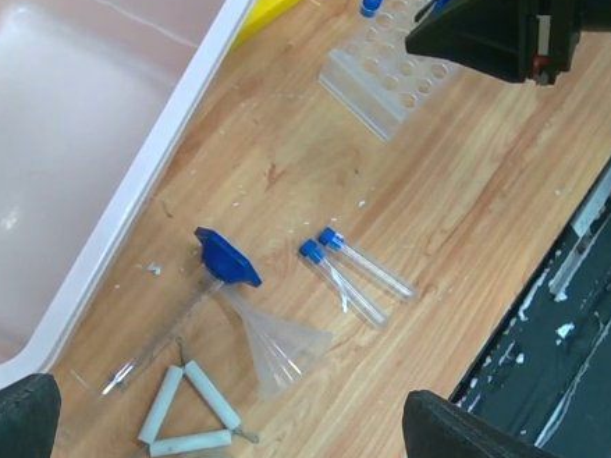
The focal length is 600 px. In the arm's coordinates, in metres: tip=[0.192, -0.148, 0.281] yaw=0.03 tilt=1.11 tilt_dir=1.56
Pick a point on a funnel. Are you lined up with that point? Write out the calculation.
Funnel: at (287, 347)
Going straight down, the gripper lands at: (198, 438)
Gap right in the image ≈ 0.062 m
Gap up in the image ≈ 0.066 m
Image right, in the arm's axes = (cos(yaw), sin(yaw)) = (cos(0.03), sin(0.03)) = (1.000, 0.030)
Image up, in the arm's axes = (-sin(yaw), cos(yaw)) = (-0.030, 1.000)
Move = gap right × image right + gap up × image up = 0.062 × (1.000, 0.030) + 0.066 × (-0.030, 1.000) = (0.060, 0.068) m
Goal = tip + move = (0.192, -0.148) + (0.060, 0.068) = (0.252, -0.080) m
Distance to move = √(0.060² + 0.068²) = 0.091 m
Lined up (within 0.02 m)? 0.091 ≥ 0.02, so no
